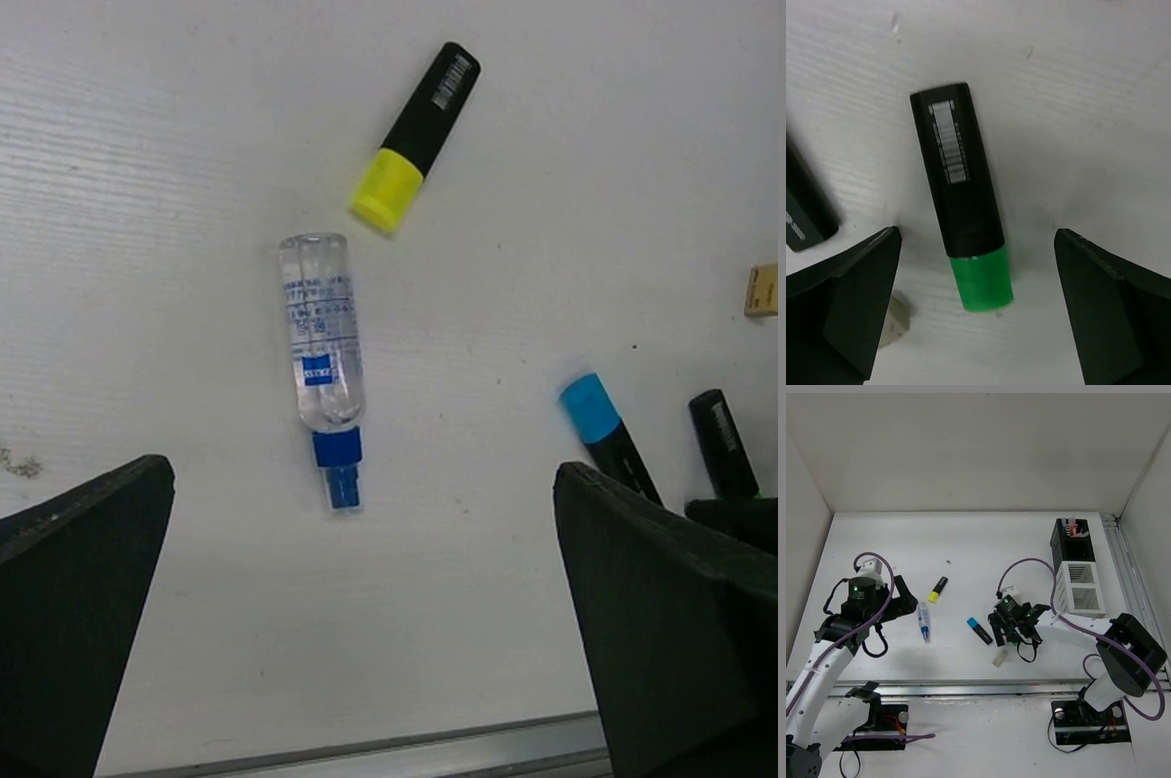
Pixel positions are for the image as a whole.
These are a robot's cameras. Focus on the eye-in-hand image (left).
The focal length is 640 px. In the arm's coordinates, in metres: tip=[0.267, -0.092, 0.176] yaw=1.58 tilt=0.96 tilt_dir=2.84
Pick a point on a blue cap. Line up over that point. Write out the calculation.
Blue cap: pixel (337, 449)
Spot straight below the gripper: (235, 439)
Gap right in the image ≈ 0.043 m
Gap up in the image ≈ -0.004 m
Image right, in the arm's axes = (cos(yaw), sin(yaw)) = (cos(1.58), sin(1.58)) = (-0.009, 1.000)
Image up, in the arm's axes = (-sin(yaw), cos(yaw)) = (-1.000, -0.009)
Move = gap right * image right + gap up * image up = 0.043 * (-0.009, 1.000) + (-0.004) * (-1.000, -0.009) = (0.004, 0.043) m
Target = tip + move = (0.267, -0.092) + (0.004, 0.043) = (0.271, -0.049) m
Distance to move = sqrt(0.004^2 + 0.043^2) = 0.043 m
Lined up to begin with (within 0.02 m)? 0.043 >= 0.02, so no
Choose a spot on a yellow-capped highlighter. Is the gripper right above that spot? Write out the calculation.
Yellow-capped highlighter: pixel (414, 138)
Spot straight below the gripper: (235, 439)
Gap right in the image ≈ 0.082 m
Gap up in the image ≈ 0.148 m
Image right, in the arm's axes = (cos(yaw), sin(yaw)) = (cos(1.58), sin(1.58)) = (-0.009, 1.000)
Image up, in the arm's axes = (-sin(yaw), cos(yaw)) = (-1.000, -0.009)
Move = gap right * image right + gap up * image up = 0.082 * (-0.009, 1.000) + 0.148 * (-1.000, -0.009) = (-0.149, 0.081) m
Target = tip + move = (0.267, -0.092) + (-0.149, 0.081) = (0.118, -0.011) m
Distance to move = sqrt((-0.149)^2 + 0.081^2) = 0.170 m
Lined up (within 0.02 m)? 0.170 >= 0.02, so no
